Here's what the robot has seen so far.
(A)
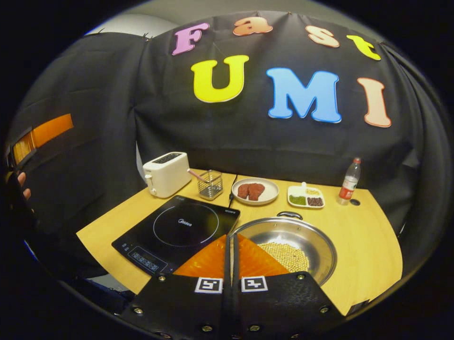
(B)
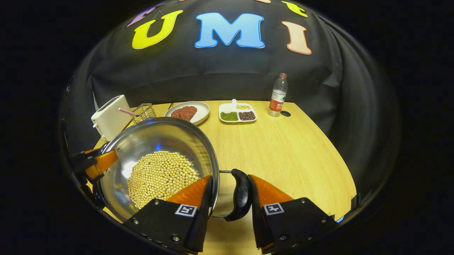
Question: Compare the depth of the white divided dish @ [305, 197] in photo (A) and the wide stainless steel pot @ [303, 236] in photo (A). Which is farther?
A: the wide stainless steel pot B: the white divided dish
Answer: B: the white divided dish

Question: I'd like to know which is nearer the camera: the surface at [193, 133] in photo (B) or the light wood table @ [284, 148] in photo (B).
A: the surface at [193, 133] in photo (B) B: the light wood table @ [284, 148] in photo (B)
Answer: A: the surface at [193, 133] in photo (B)

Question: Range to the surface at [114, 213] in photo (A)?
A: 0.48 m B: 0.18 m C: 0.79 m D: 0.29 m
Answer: A: 0.48 m

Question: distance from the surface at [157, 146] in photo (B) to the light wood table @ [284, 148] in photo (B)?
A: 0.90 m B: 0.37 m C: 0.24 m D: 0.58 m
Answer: B: 0.37 m

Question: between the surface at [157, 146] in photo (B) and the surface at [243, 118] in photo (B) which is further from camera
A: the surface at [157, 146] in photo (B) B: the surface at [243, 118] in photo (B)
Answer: B: the surface at [243, 118] in photo (B)

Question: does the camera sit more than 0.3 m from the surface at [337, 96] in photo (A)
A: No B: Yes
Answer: B: Yes

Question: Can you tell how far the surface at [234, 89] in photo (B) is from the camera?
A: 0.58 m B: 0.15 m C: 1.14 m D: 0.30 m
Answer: A: 0.58 m

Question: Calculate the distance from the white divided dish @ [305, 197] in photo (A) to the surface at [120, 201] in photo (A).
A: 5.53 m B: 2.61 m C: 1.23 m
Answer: C: 1.23 m

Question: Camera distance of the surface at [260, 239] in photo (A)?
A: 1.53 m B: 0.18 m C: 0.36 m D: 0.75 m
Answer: C: 0.36 m

